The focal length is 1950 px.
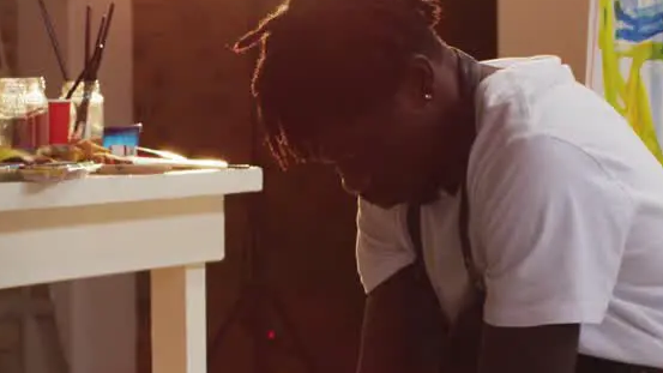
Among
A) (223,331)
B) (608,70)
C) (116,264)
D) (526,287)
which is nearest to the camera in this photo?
(526,287)

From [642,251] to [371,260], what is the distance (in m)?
0.31

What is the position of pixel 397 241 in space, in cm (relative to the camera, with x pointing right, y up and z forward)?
(7, -6, 205)

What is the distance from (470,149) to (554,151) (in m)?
0.11

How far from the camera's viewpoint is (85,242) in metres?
2.38

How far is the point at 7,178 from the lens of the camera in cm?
225

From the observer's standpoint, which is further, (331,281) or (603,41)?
(331,281)

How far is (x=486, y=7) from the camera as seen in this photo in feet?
14.0

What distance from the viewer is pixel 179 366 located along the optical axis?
262cm

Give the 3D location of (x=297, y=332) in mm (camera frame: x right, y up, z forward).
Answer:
(-78, -342, 4537)

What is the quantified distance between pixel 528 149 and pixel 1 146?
0.86 metres

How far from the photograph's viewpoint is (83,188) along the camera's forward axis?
7.59ft

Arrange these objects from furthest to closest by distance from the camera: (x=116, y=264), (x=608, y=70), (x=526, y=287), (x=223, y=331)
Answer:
(x=223, y=331) → (x=608, y=70) → (x=116, y=264) → (x=526, y=287)

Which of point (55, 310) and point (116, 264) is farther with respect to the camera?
point (55, 310)

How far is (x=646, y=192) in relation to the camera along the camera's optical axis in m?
1.90

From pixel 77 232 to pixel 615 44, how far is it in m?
0.94

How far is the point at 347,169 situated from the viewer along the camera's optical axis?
1.88 metres

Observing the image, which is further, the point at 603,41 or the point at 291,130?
the point at 603,41

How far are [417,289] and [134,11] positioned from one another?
2888 millimetres

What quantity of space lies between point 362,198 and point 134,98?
292 cm

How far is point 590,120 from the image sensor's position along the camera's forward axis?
1.89 meters

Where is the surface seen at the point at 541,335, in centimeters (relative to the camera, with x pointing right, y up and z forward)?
(19, -13, 176)

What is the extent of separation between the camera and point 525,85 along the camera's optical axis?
190 centimetres
